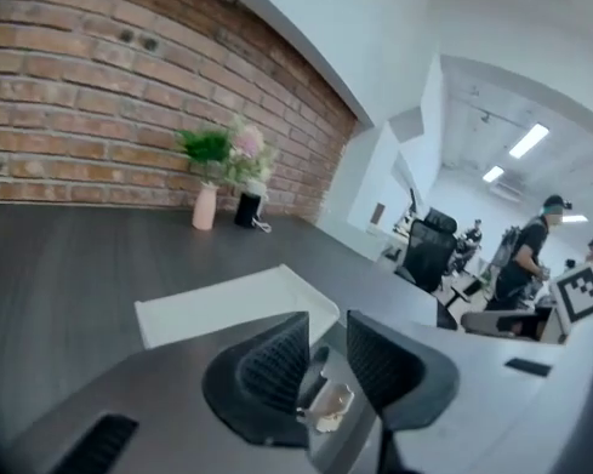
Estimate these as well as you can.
depth of the surface at (347, 228) Answer: I'd say 0.89 metres.
At what distance from the camera does the surface at (397, 171) appear? Answer: The depth is 1.97 metres.
What distance separates the surface at (245, 176) from the surface at (397, 171)? Answer: Looks like 2.13 metres.
